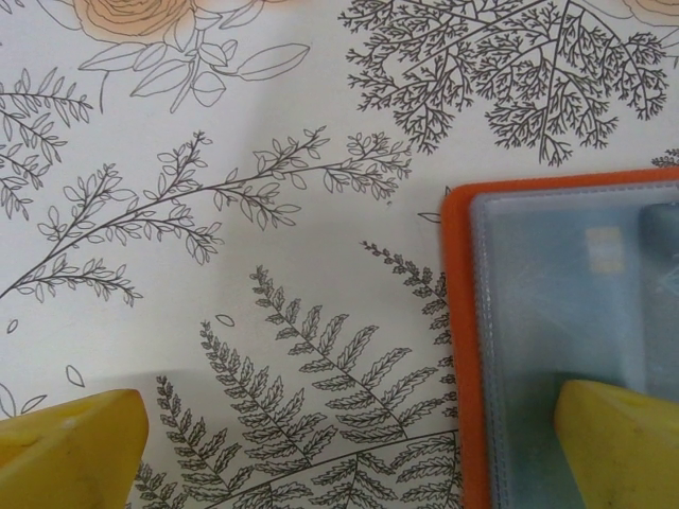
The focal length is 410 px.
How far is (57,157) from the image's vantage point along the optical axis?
113 mm

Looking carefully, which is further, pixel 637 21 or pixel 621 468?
pixel 637 21

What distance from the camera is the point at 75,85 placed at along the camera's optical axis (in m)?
0.115

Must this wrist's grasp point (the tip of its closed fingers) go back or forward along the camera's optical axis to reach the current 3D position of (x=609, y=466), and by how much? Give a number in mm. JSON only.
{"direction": "back", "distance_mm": 17}

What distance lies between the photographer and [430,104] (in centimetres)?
10.9

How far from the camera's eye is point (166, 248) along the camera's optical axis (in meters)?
0.109

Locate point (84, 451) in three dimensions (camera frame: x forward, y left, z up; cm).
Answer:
(7.4, 4.7, -3.6)

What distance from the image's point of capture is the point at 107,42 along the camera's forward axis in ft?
0.377

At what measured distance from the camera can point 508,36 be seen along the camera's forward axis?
109mm

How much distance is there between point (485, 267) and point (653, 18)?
8.0cm

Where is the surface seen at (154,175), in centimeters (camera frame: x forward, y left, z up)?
(11.1, 5.1, 2.2)

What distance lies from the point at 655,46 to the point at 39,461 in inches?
6.34

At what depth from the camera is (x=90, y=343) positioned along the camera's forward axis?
108 millimetres

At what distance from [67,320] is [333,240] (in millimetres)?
74

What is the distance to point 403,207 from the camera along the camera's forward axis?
107mm

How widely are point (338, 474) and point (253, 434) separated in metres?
0.024

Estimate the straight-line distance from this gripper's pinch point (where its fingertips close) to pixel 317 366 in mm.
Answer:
15

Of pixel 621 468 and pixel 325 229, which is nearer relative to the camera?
pixel 621 468

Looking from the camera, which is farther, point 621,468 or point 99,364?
point 99,364

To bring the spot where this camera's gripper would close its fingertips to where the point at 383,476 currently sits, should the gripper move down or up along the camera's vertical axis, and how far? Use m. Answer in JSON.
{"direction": "down", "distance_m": 0.020}

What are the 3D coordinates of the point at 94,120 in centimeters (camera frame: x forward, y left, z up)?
(11.3, 6.9, 3.7)

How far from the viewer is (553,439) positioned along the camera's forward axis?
0.096 meters

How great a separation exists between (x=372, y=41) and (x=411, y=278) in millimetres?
64

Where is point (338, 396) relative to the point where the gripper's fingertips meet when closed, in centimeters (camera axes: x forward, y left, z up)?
(1.0, 0.3, -0.1)
